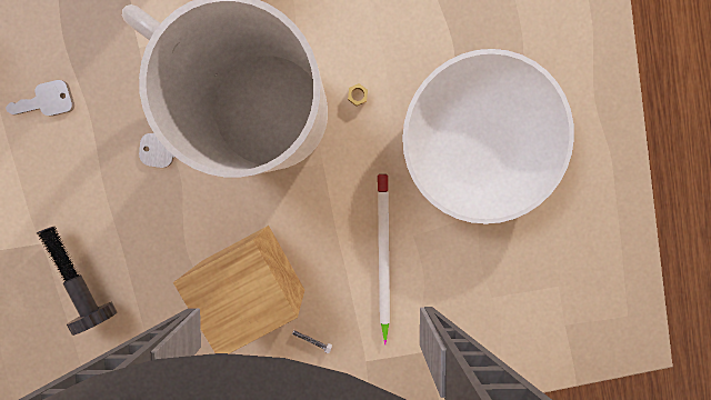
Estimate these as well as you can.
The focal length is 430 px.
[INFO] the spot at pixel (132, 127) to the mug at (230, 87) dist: 74mm
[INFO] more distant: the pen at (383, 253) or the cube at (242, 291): The pen
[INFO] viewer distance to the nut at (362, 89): 289mm
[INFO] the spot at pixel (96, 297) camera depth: 304mm
